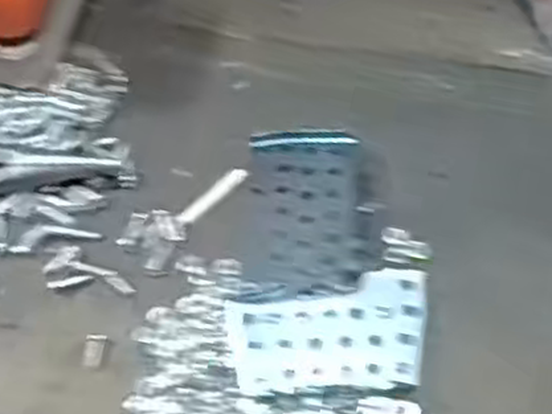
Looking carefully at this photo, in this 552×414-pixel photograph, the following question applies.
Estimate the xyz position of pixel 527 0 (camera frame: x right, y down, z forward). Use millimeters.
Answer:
(111, -92, 375)

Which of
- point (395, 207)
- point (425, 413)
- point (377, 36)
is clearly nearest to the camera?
point (425, 413)

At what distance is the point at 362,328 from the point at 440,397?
38mm

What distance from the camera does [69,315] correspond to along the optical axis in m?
0.346

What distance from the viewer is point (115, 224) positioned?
356 mm

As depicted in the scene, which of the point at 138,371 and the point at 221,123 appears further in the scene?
the point at 221,123

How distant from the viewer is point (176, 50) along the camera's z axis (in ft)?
1.274

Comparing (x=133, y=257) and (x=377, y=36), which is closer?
(x=133, y=257)

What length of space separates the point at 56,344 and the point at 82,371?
15 mm

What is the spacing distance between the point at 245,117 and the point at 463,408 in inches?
5.81

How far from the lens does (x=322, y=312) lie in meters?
0.326

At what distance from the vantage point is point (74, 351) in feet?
1.122

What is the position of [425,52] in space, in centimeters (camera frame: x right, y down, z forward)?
(6.6, -6.9, 38.4)

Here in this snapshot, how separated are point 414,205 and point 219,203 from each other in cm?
7.8

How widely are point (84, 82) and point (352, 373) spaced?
166 mm

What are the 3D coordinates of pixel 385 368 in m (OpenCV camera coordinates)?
(0.040, 0.058, 0.319)

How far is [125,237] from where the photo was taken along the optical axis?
35.3 centimetres

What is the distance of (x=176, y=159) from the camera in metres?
0.365

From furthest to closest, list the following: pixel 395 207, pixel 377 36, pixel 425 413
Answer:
pixel 377 36 > pixel 395 207 > pixel 425 413

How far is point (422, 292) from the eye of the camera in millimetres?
330

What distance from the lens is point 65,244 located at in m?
0.354

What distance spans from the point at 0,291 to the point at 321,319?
0.122m

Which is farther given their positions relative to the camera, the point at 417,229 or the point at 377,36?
the point at 377,36
